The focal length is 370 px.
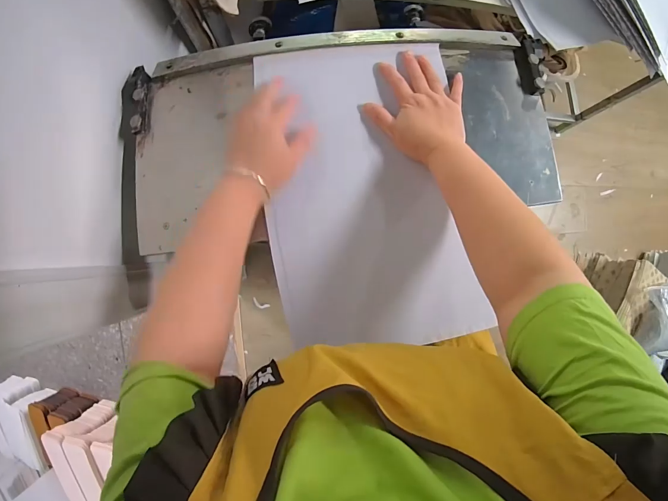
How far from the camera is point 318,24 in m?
0.99

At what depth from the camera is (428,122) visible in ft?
1.35

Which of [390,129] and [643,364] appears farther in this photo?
[390,129]

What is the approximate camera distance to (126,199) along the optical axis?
508mm

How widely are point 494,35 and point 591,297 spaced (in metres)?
0.43

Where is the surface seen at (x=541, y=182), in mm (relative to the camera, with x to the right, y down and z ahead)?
(293, -93, 452)

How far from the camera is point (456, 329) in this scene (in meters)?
0.44

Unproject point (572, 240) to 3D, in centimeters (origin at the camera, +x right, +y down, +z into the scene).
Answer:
(94.9, -2.2, 124.2)

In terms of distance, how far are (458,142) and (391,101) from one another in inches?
4.52

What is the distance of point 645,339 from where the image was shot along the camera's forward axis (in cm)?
87.1

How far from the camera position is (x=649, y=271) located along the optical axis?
3.036 feet

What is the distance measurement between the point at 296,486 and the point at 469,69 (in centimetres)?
53.3

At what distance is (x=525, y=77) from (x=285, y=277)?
451 millimetres

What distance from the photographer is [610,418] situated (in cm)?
15.8

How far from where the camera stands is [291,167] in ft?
1.40

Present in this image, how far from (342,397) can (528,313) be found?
0.540ft

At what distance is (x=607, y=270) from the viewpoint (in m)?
1.12

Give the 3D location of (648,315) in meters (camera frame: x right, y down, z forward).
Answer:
(1.058, 0.264, 0.898)

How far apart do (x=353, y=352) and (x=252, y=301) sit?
95.1cm
